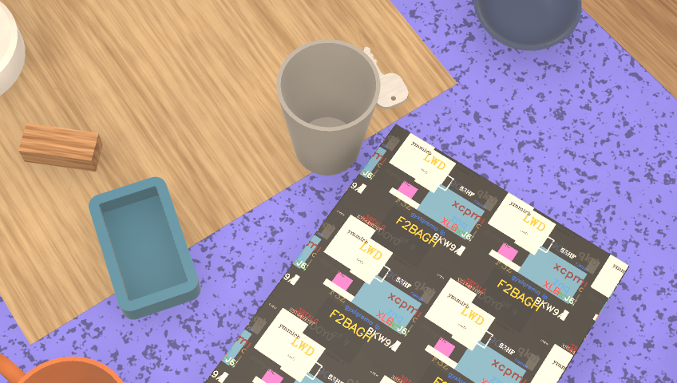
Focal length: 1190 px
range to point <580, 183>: 36.1 inches
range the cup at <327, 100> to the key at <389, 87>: 2.4 inches
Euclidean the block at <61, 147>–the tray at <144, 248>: 4.0 inches
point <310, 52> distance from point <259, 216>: 5.3 inches
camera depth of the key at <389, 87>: 37.1 inches
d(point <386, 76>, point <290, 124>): 5.2 inches
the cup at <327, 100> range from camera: 35.8 inches
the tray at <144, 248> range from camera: 34.9 inches
